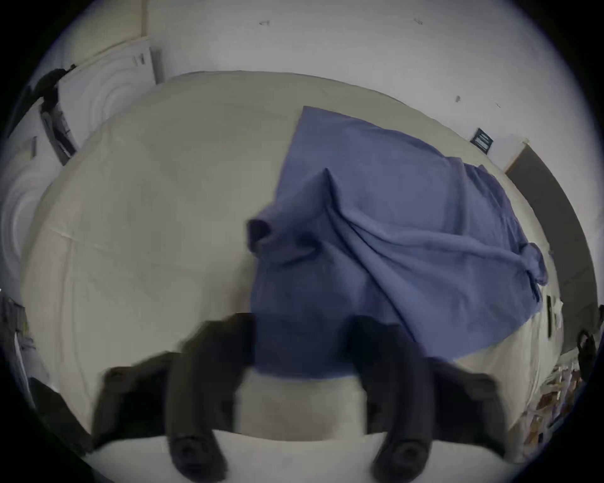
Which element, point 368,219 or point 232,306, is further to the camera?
point 368,219

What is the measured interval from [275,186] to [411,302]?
164 millimetres

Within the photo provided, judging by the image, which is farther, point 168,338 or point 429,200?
point 429,200

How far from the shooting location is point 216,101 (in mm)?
255

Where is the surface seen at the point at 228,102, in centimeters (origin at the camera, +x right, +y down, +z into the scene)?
(-14.0, -26.5, 25.1)

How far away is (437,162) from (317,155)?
0.23m

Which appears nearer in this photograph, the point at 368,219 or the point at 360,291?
the point at 360,291

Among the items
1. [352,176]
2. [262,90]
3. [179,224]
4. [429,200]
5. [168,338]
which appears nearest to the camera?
[168,338]

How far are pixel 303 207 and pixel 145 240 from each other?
0.479 feet

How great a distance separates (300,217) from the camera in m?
0.16

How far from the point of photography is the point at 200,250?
0.391ft

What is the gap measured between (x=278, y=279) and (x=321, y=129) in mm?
210

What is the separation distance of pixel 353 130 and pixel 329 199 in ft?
0.46

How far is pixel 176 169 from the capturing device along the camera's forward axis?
0.15 metres

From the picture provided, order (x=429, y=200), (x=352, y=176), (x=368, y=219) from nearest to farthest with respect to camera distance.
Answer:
1. (x=368, y=219)
2. (x=352, y=176)
3. (x=429, y=200)

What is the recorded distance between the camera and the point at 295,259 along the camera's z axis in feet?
0.48

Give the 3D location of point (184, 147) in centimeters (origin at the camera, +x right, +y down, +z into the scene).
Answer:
(-14.9, -11.9, 17.2)

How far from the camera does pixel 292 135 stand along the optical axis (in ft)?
0.66

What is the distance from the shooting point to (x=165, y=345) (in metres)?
0.09

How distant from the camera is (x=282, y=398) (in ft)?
0.27

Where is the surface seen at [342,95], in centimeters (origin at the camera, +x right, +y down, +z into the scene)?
(11.0, -40.6, 37.5)

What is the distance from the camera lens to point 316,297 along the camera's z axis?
12.9cm

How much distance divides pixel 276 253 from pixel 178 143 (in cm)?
20.3
